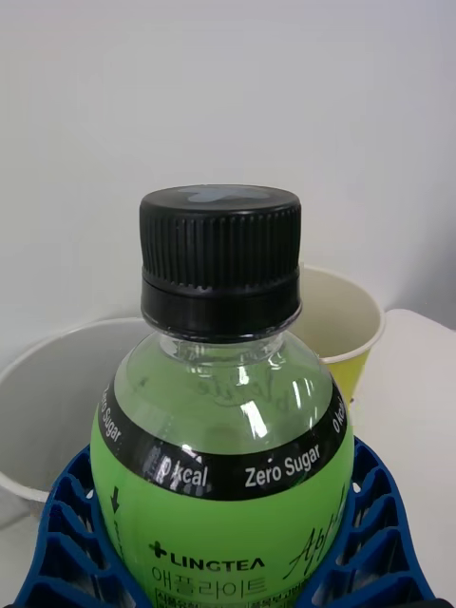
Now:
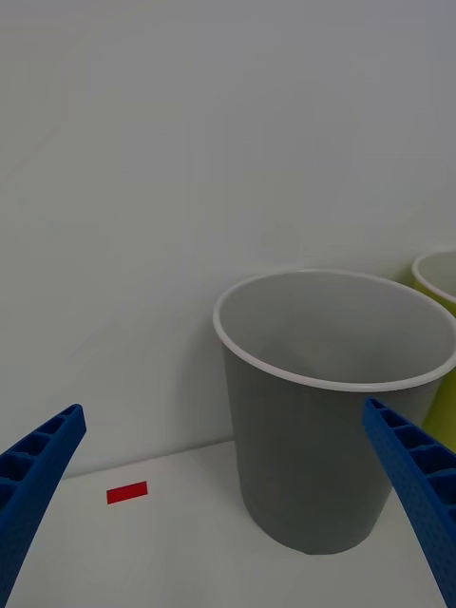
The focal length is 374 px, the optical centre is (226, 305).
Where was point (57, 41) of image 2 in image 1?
out of view
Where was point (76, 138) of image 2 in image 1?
out of view
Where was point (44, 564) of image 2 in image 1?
out of view
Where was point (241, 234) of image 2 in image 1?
[14, 306]
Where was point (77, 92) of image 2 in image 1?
out of view
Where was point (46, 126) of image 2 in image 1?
out of view
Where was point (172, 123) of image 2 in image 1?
out of view
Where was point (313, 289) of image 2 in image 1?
[114, 341]
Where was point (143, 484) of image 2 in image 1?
out of view
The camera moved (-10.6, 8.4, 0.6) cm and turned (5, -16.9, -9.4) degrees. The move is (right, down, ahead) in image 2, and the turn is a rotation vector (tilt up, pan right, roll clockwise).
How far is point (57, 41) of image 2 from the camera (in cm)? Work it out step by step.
Same point in image 1: out of view, so can't triangulate
Depth by eye ≈ 28.0 cm
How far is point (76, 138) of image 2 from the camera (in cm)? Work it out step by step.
Same point in image 1: out of view, so can't triangulate
Depth by eye ≈ 30.9 cm
